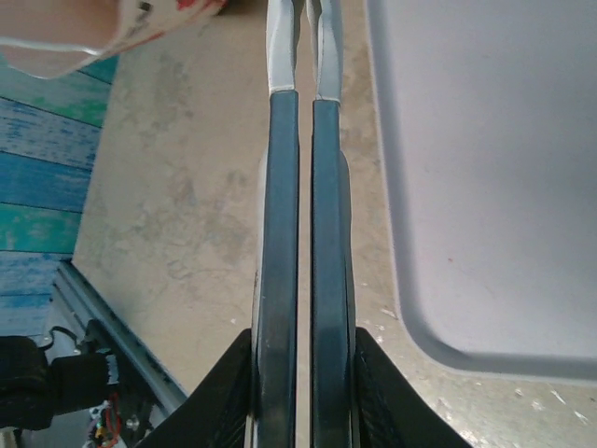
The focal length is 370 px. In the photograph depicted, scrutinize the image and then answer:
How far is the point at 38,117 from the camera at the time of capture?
0.593 meters

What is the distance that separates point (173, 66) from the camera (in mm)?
463

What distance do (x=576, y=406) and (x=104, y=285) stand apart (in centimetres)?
53.8

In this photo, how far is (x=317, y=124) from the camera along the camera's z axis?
95 mm

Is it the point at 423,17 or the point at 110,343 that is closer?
the point at 423,17

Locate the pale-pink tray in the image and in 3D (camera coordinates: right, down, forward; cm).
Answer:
(485, 187), at (10.0, -1.8, 19.4)

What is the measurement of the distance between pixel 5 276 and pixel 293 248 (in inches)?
28.99

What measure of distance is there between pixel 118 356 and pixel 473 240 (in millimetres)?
434

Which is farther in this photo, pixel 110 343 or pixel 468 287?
pixel 110 343

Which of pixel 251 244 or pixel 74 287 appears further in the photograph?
pixel 74 287

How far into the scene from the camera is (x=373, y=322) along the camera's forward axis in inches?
9.06

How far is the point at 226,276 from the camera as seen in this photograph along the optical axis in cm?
33.6

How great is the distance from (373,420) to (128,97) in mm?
600

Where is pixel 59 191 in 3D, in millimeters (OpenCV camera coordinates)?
(-424, -53, 642)

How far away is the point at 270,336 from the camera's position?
0.078 m

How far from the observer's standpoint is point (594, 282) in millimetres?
159

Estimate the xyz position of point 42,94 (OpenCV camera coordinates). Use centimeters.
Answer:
(-41.7, -20.7, 58.9)

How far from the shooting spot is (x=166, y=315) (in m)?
0.397
